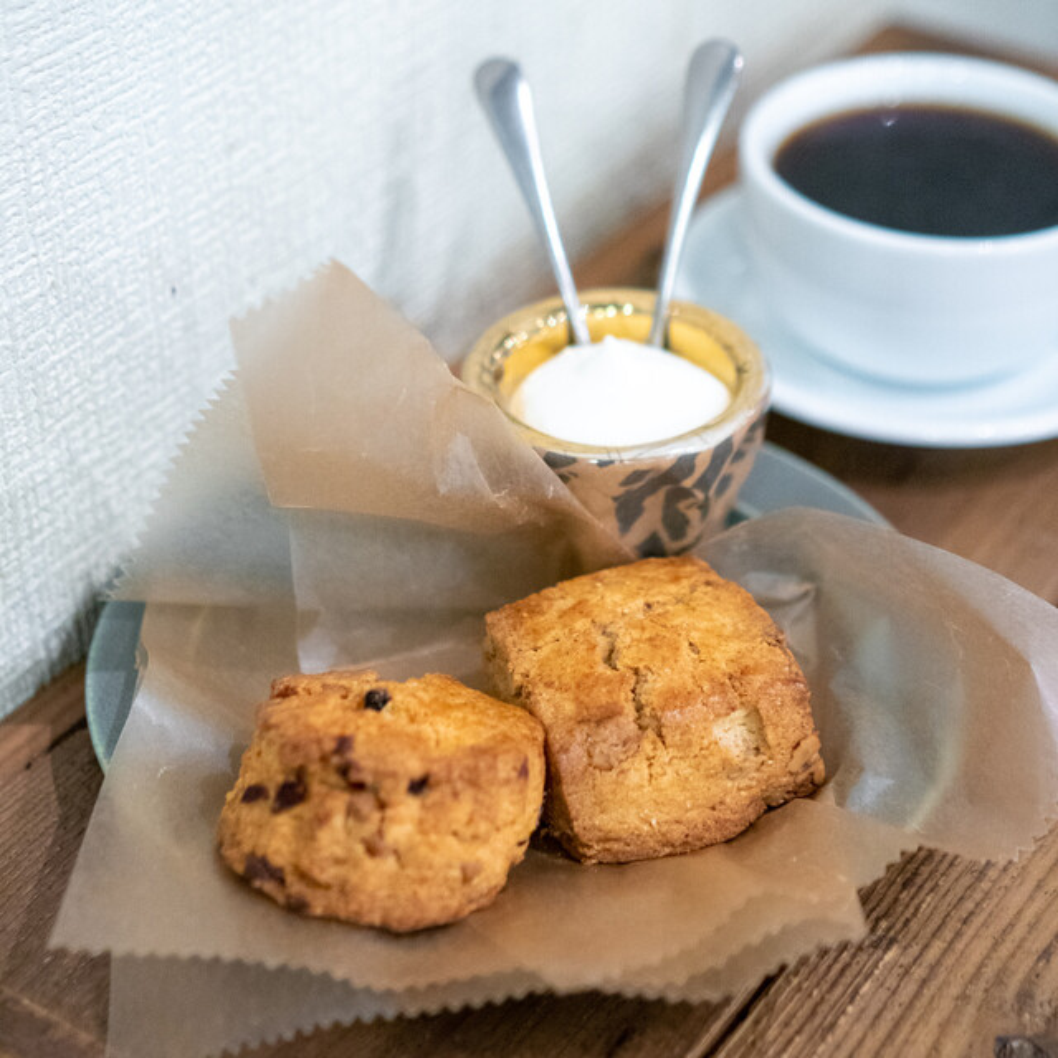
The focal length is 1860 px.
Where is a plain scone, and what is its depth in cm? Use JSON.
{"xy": [657, 706], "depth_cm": 34.6}
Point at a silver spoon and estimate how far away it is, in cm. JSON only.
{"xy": [696, 156], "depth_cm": 45.8}
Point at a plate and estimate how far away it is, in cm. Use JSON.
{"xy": [124, 620], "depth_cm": 39.1}
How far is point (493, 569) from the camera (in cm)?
39.9
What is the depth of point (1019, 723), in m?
0.354
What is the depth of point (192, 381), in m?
0.414
